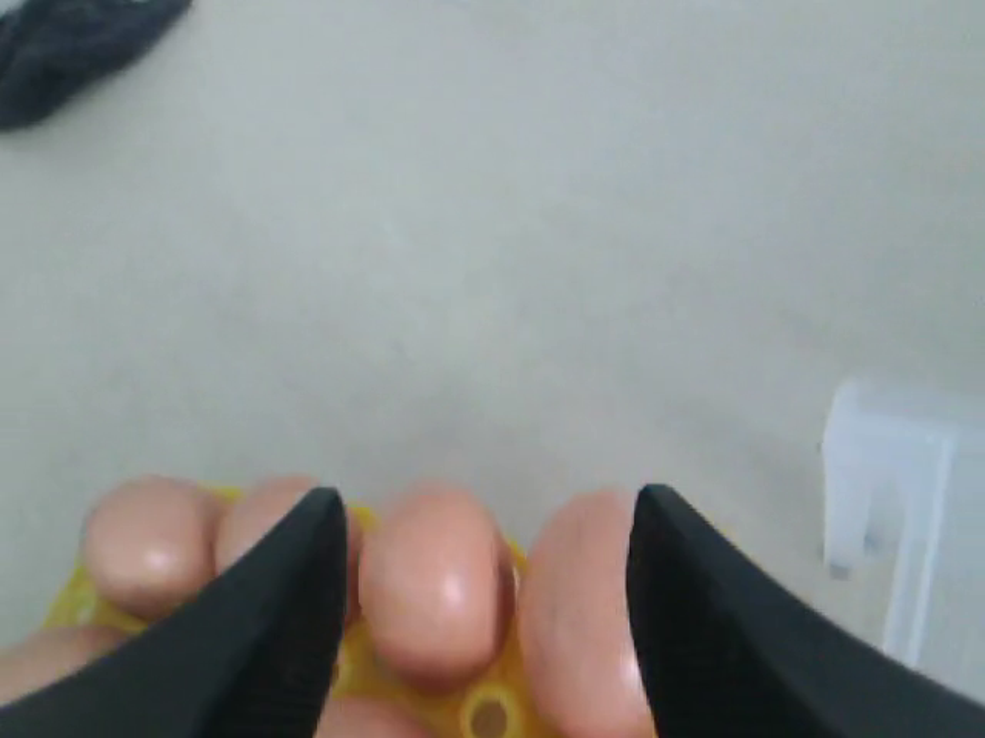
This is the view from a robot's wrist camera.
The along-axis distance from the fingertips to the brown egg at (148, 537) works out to 9.8 centimeters.
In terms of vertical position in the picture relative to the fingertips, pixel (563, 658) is further down.
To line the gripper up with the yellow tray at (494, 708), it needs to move 0.4 centimeters right.
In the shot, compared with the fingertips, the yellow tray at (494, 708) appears lower.
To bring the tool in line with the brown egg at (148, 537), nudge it left.
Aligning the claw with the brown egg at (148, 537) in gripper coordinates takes 9.8 centimeters left and 5.9 centimeters down.
